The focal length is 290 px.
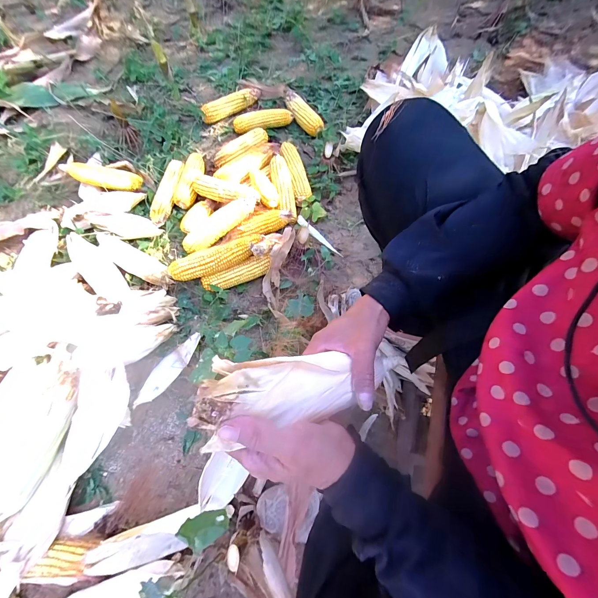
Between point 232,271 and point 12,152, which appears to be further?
point 12,152

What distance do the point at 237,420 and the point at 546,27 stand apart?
173.1cm

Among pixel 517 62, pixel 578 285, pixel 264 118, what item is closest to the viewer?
pixel 578 285

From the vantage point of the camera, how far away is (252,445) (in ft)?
0.731

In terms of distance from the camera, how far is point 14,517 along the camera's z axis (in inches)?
18.19

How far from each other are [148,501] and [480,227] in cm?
69.3

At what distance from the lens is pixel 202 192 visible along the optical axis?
2.488ft

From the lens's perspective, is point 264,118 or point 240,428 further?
point 264,118

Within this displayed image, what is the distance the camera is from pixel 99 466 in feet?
1.835

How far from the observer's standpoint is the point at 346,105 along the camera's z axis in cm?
95.5

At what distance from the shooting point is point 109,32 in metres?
1.074

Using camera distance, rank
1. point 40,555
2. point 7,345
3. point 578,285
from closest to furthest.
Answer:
point 578,285 < point 40,555 < point 7,345

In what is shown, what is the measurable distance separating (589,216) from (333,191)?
25.33 inches

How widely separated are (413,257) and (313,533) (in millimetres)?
354

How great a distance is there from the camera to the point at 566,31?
1.079 metres

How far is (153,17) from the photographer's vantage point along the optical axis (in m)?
1.161

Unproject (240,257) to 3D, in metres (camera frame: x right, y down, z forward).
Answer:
(-0.132, -0.093, 0.657)

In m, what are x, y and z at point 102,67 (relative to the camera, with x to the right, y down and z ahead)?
(-0.726, -0.856, 1.074)

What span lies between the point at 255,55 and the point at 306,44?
7.38 inches

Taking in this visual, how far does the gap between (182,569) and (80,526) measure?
0.200 m

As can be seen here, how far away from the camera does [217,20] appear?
3.707 ft

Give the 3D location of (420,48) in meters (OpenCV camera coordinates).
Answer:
(0.354, -0.728, 0.849)
